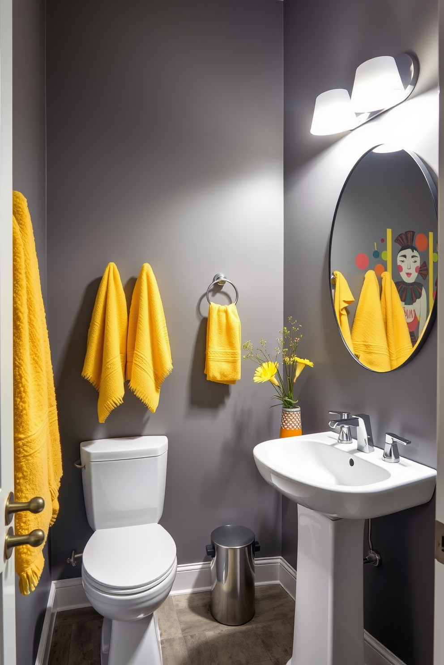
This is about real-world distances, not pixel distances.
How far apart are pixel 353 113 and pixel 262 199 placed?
2.16ft

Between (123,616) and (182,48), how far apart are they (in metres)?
2.43

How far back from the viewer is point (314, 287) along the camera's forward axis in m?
2.04

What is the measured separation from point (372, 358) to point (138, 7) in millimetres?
1948

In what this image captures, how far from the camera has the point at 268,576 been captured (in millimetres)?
2268

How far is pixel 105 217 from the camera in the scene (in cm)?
207

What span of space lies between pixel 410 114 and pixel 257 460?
4.15 ft

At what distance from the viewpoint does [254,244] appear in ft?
7.40

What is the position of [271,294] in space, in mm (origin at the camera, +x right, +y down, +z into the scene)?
(257, -195, 2287)

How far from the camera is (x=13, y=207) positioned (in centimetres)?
111

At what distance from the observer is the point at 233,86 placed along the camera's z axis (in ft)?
7.25

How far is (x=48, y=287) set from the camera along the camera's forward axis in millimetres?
2006

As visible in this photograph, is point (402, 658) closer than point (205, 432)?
Yes

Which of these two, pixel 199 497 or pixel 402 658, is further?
pixel 199 497

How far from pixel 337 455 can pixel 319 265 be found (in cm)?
84

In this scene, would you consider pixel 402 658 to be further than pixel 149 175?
No

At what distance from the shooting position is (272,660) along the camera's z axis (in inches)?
67.9

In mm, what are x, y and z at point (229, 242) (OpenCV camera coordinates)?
(37, -448, 2215)

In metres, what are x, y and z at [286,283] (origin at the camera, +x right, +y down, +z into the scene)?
(0.33, -0.25, 2.28)

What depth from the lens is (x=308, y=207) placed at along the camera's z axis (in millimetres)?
2084

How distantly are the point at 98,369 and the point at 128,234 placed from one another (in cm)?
65
